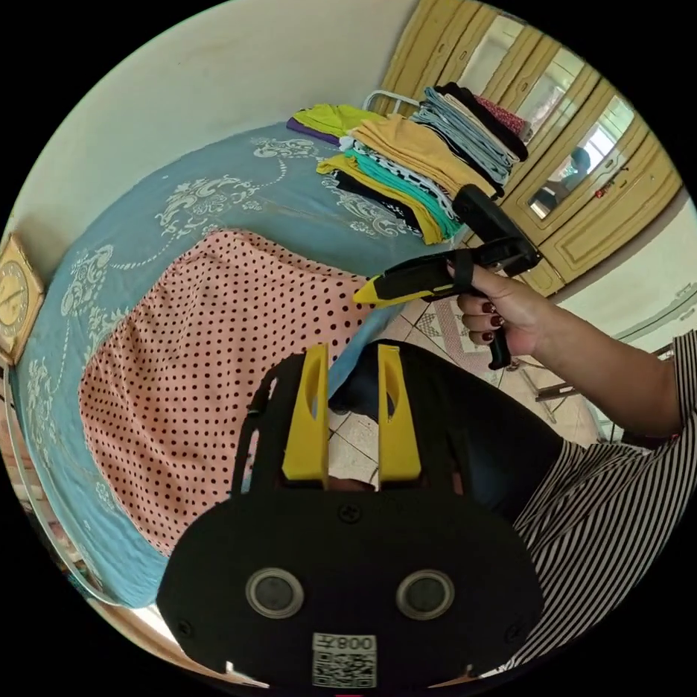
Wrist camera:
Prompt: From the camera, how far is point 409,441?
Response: About 6.9 centimeters from the camera.

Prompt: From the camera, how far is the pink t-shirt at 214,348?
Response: About 22.2 centimeters from the camera.

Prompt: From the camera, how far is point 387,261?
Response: About 33.3 centimeters from the camera.

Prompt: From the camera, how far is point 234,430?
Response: About 20.1 centimeters from the camera.

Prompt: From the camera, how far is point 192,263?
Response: About 24.5 centimeters from the camera.

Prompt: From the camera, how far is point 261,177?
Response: About 36.6 centimeters from the camera.

